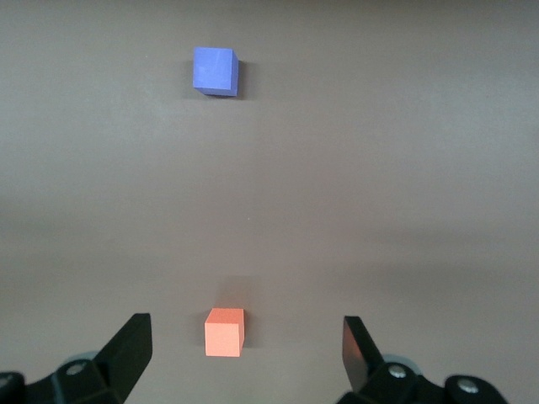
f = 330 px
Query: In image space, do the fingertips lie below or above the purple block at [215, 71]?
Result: below
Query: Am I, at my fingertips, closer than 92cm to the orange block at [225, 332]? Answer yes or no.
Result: yes
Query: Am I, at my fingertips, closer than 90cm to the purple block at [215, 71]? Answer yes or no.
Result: yes
